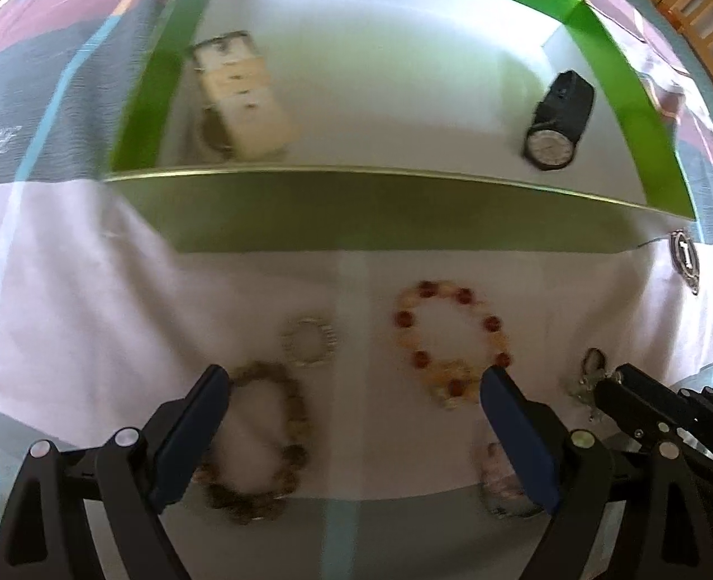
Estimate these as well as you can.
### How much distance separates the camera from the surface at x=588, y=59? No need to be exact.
approximately 18 cm

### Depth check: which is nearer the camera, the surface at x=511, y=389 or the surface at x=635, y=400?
the surface at x=511, y=389

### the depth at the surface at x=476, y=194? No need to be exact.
approximately 10 cm

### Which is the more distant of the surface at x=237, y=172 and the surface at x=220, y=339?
the surface at x=220, y=339

